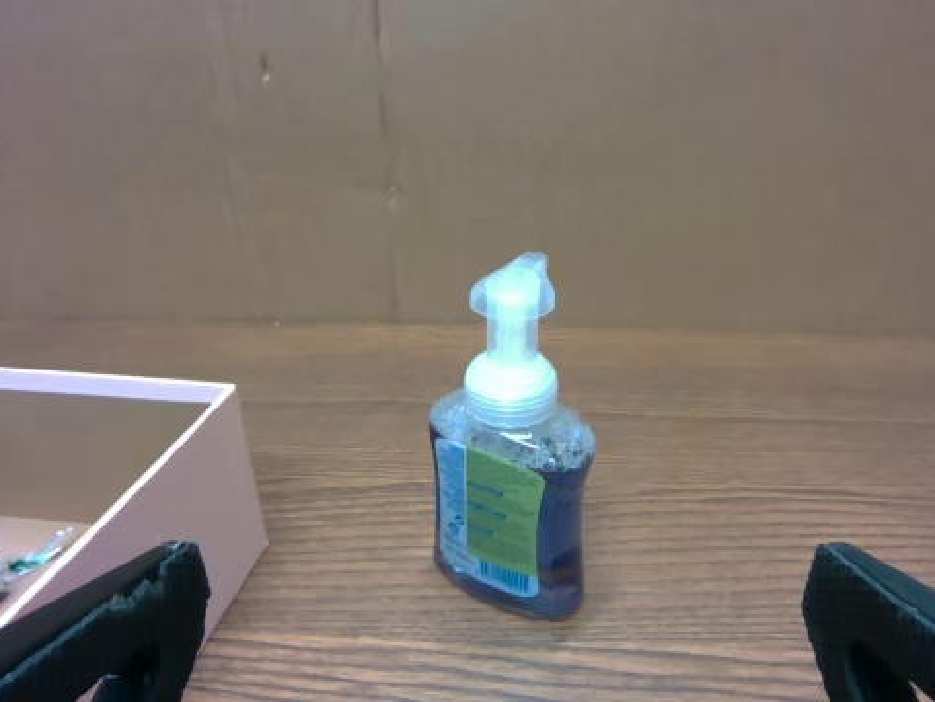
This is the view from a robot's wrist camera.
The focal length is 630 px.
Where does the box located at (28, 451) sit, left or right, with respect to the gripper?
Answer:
From what I can see, left.
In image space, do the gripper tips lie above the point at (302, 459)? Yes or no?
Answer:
No.
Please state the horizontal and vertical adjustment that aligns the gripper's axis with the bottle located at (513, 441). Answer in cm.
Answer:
The gripper should go 0.6 centimetres right and 8.0 centimetres down.
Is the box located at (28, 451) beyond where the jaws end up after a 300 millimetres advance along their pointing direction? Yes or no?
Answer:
No
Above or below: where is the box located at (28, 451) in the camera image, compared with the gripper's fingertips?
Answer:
The box located at (28, 451) appears above the gripper's fingertips in the camera image.
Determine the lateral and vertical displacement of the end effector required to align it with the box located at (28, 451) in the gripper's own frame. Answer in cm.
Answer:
Aligning the claw with the box located at (28, 451) in the gripper's frame takes 26.0 centimetres left and 12.4 centimetres down.
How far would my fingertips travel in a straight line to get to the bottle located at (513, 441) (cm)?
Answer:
About 18.1 centimetres.
